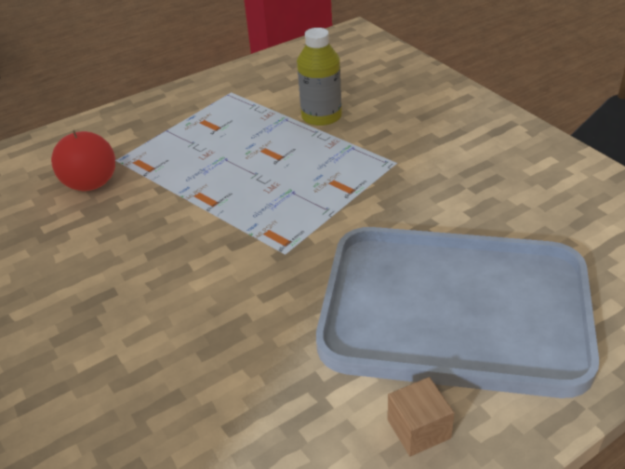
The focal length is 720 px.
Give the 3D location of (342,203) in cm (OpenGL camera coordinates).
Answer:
(3.6, 3.7, -84.7)

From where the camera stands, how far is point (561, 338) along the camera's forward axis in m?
0.671

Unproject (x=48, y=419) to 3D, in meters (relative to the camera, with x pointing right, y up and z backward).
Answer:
(-0.233, -0.163, -0.644)

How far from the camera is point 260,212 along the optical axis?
84.3 centimetres

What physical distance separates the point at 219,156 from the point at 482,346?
1.428 feet

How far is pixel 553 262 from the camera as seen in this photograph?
74.7 cm

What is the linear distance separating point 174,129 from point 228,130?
75 mm

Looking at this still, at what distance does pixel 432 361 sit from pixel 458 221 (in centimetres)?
20.8

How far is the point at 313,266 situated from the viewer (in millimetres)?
769

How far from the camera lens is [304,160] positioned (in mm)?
916

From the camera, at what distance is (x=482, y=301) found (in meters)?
0.713

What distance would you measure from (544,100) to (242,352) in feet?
7.713

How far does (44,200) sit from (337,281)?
39.0 cm

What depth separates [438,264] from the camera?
75.5cm

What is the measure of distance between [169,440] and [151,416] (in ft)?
0.106

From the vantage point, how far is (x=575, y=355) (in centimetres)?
65.5

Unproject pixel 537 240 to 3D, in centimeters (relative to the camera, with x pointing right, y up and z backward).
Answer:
(23.8, -0.6, -75.3)

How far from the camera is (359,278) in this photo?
2.451 ft
